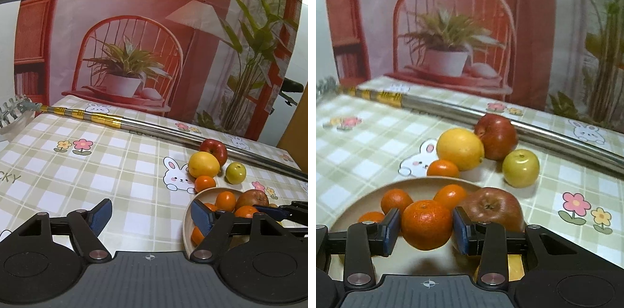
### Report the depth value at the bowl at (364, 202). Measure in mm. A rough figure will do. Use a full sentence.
The estimated depth of the bowl at (364, 202) from the camera is 216 mm.

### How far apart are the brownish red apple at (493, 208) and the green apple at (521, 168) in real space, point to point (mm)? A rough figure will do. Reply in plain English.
Straight-line distance, the brownish red apple at (493, 208) to the green apple at (521, 168): 98 mm.

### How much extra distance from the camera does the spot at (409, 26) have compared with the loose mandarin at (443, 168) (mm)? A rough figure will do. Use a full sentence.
The depth offset of the spot at (409, 26) relative to the loose mandarin at (443, 168) is 386 mm.

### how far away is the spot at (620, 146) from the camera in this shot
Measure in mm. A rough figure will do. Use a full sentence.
The spot at (620, 146) lies at roughly 390 mm from the camera.

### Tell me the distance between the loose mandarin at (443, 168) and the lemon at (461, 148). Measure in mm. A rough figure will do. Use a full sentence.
In the real scene, the loose mandarin at (443, 168) and the lemon at (461, 148) are separated by 33 mm, point to point.

